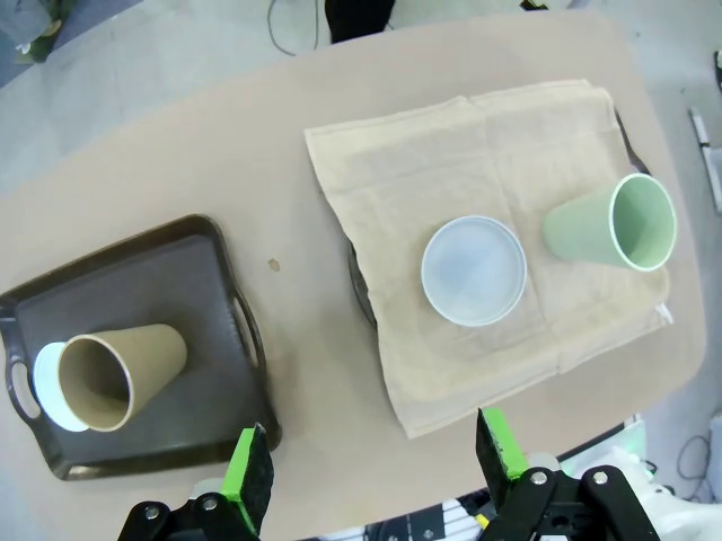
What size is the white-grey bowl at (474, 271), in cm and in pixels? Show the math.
Real size: about 12.5 cm
Edge pixels: (474, 215), (474, 327)
Apparent size = 327 - 215 = 112 px
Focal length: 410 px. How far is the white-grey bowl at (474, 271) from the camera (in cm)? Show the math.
Depth = focal length * real size / apparent size = 410 * 12.5 / 112 = 45.8 cm
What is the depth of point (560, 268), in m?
0.460
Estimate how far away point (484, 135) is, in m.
0.467
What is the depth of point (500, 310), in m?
0.422
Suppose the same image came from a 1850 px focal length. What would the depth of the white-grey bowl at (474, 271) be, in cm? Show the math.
Depth = focal length * real size / apparent size = 1850 * 12.5 / 112 = 206.5 cm
